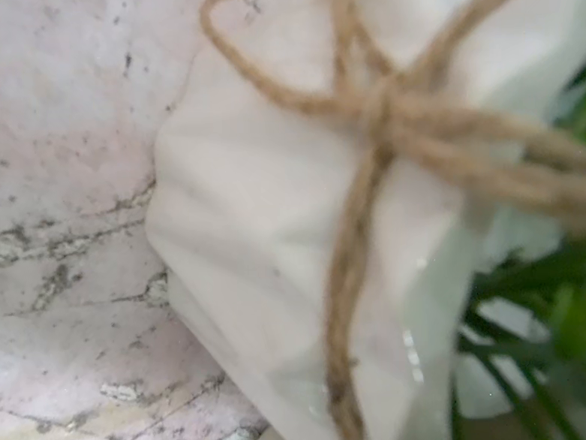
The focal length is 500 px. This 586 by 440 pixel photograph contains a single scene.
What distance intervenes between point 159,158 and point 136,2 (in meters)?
0.030

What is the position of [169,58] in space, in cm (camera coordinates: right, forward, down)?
(-2.8, 11.1, -3.3)

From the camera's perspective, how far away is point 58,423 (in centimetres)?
11.1

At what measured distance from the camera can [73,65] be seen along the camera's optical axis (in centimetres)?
10.0

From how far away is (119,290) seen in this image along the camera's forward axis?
11.4cm

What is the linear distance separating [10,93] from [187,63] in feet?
0.125

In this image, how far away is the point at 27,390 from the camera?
0.348ft

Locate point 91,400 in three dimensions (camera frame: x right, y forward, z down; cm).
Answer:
(-4.9, 11.5, 4.1)

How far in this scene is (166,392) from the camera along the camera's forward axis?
0.125 meters

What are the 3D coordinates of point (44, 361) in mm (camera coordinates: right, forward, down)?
(-57, 107, 30)

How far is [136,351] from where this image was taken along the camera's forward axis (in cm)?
11.9

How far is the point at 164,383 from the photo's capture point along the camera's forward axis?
0.125 metres

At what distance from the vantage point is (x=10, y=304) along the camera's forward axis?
101 mm

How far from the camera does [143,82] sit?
0.357ft
